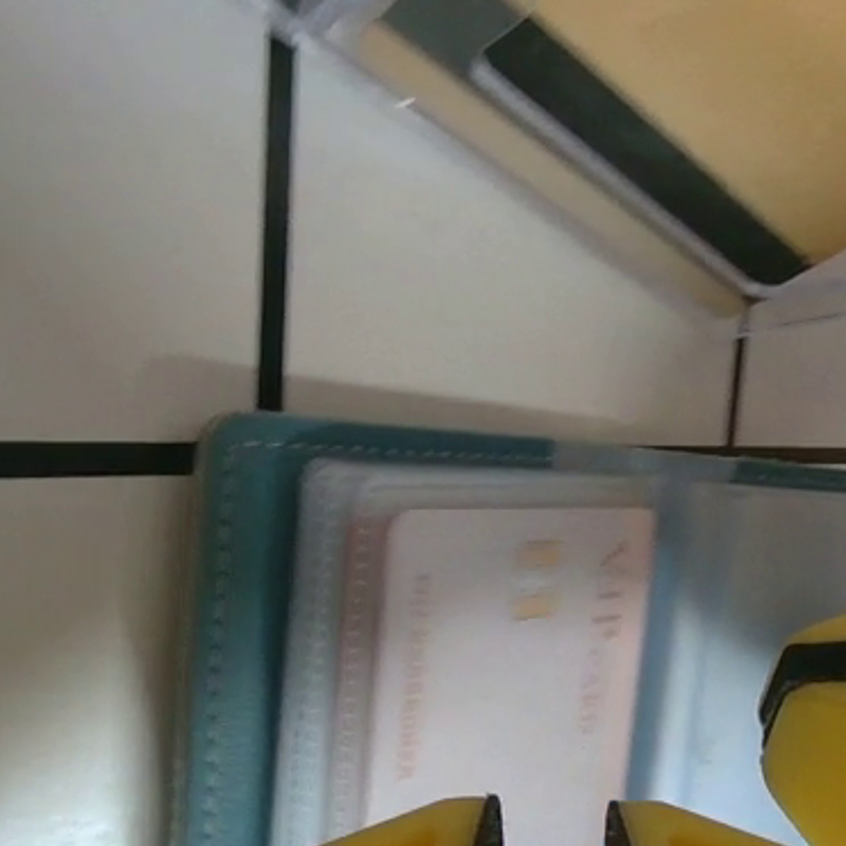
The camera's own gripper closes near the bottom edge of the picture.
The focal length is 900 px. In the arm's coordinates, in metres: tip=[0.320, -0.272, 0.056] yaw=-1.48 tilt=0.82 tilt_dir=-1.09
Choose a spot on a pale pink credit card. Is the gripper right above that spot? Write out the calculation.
Pale pink credit card: at (499, 647)
Going straight down, the gripper lands at: (371, 743)
Error right in the image ≈ 0.022 m
Error up in the image ≈ 0.008 m
Image right, in the arm's axes = (cos(yaw), sin(yaw)) = (cos(-1.48), sin(-1.48)) = (0.091, -0.996)
Image up, in the arm's axes = (-sin(yaw), cos(yaw)) = (0.996, 0.091)
Move = error right × image right + error up × image up = 0.022 × (0.091, -0.996) + 0.008 × (0.996, 0.091) = (0.010, -0.021) m
Target = tip + move = (0.320, -0.272) + (0.010, -0.021) = (0.330, -0.293) m
Length of the move = √(0.010² + (-0.021)²) = 0.023 m
Lined up (within 0.02 m)? 0.023 ≥ 0.02, so no
